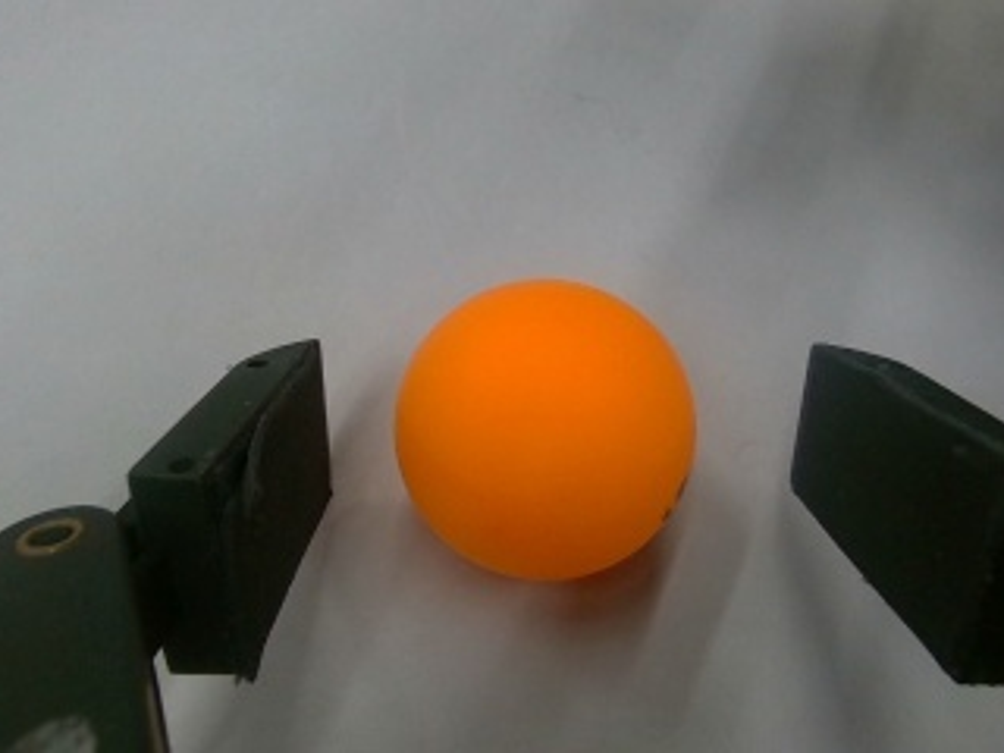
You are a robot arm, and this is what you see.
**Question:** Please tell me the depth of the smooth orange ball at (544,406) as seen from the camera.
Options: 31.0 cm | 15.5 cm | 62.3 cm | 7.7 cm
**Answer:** 7.7 cm

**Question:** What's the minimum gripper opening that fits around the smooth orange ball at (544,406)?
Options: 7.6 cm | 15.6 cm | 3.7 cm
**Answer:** 3.7 cm

